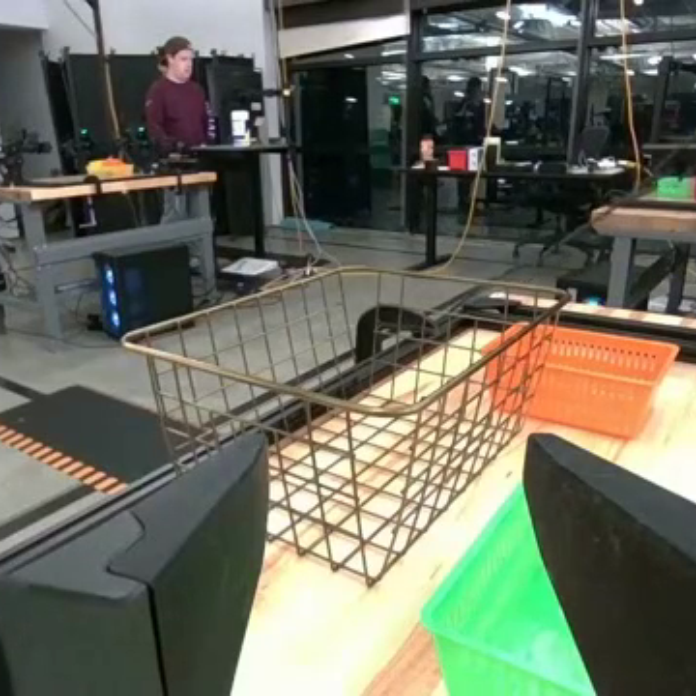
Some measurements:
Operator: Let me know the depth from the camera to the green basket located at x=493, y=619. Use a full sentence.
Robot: Relative to the camera, the green basket located at x=493, y=619 sits at a depth of 315 mm.
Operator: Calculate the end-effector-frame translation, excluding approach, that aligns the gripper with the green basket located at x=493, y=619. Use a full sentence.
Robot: Getting the TCP in line with the green basket located at x=493, y=619 takes 64 mm right and 179 mm down.
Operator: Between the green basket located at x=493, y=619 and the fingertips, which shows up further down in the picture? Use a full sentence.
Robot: The green basket located at x=493, y=619 is further down in the picture.
